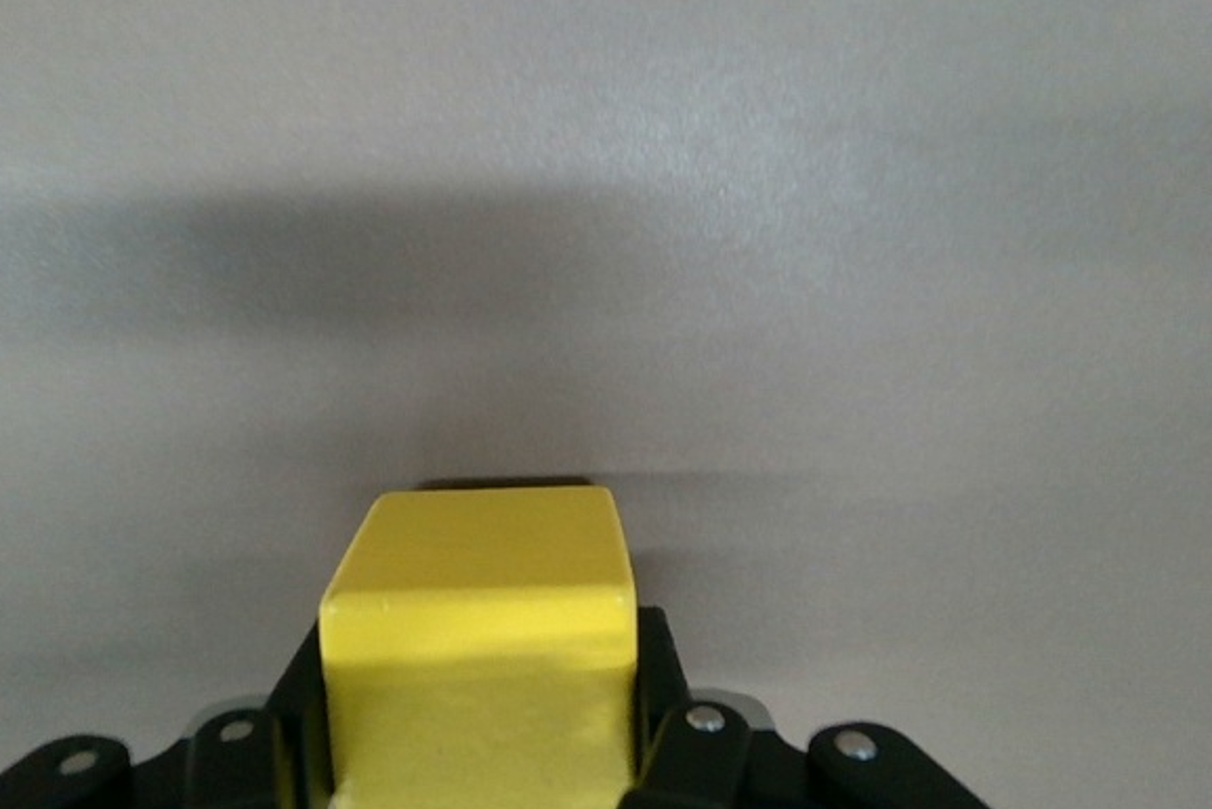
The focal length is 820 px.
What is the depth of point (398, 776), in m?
0.13
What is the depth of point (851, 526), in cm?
17.7
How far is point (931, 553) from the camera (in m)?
0.18
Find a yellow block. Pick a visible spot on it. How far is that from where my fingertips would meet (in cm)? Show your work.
Where the fingertips would meet: pixel (491, 648), depth ≈ 16.4 cm
Yellow block: pixel (477, 610), depth ≈ 12.5 cm
Forward = object depth - fingertip depth = 12.5 - 16.4 = -3.9 cm
Right of the fingertips ≈ 0.0 cm
Down from the fingertips ≈ -2.0 cm
Distance = √(forward² + right² + down²) = √((-3.9)² + 0.0² + (-2.0)²) = 4.4 cm
